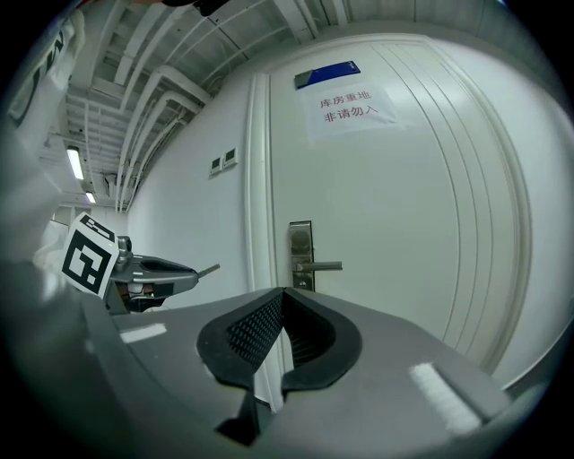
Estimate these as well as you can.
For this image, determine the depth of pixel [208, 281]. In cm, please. 60.7 cm
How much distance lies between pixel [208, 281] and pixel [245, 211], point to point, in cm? 44.4 cm
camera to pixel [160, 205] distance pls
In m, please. 1.018 m
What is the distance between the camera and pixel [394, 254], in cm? 29.1 cm
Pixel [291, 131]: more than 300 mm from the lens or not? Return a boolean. true
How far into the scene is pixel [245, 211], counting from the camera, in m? 0.474 m
